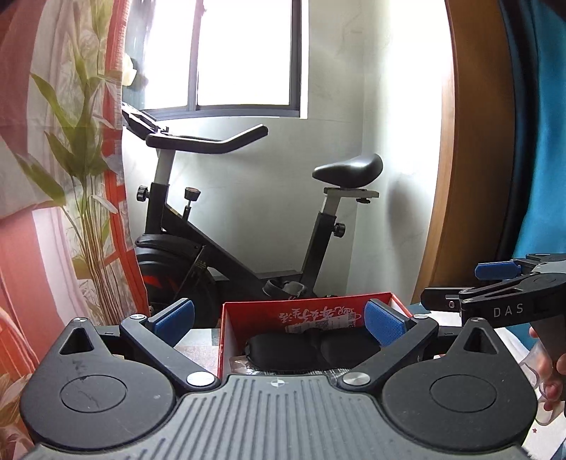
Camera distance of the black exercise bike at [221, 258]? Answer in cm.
Around 91.2 cm.
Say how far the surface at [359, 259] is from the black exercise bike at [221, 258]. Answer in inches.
Around 26.3 in.
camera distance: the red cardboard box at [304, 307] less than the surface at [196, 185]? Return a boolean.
True
